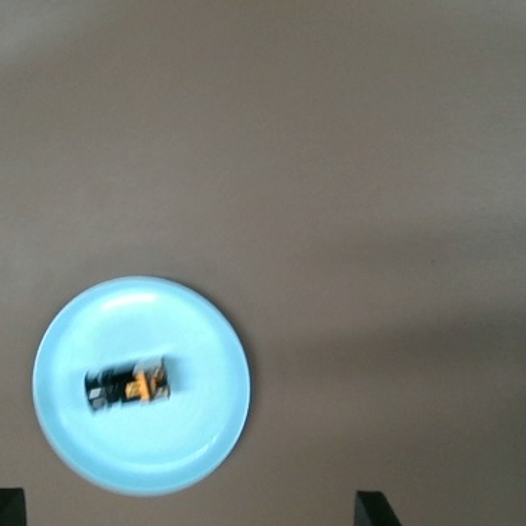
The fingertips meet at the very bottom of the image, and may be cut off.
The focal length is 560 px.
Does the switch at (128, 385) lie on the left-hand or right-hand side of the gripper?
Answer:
Left.
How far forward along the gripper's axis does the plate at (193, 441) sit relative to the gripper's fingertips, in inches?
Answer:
12.3in.
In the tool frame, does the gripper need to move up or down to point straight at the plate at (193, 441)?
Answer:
Down.
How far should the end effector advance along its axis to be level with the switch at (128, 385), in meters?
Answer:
0.285m.
